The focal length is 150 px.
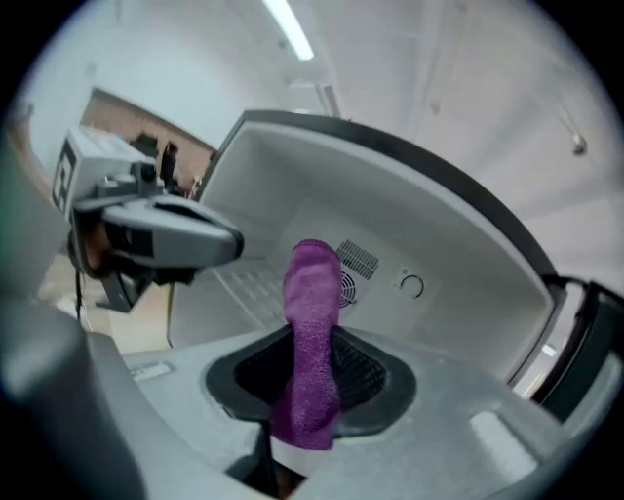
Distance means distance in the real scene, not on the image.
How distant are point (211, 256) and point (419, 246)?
0.789 feet

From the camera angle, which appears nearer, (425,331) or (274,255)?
(425,331)

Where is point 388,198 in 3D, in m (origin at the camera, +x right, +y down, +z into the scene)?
(0.071, -0.048, 0.124)

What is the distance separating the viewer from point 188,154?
1.935 m

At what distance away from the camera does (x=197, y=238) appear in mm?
79

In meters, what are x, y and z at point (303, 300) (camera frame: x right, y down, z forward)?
(-0.006, 0.037, 0.105)

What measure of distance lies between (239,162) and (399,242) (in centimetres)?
28.0

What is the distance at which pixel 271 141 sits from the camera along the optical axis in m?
0.146

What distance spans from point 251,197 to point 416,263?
32.5 centimetres

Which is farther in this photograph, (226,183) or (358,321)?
(358,321)

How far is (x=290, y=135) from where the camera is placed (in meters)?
0.119

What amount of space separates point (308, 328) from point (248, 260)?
0.261 metres

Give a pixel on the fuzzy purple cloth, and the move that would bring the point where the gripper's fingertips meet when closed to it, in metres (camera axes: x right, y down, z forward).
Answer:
[313, 292], offset (0.008, -0.022, 0.000)

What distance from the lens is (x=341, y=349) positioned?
8.1 centimetres

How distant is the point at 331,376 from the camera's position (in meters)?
0.088

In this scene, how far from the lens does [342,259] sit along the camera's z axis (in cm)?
31.0

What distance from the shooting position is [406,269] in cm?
26.1

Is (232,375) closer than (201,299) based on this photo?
Yes
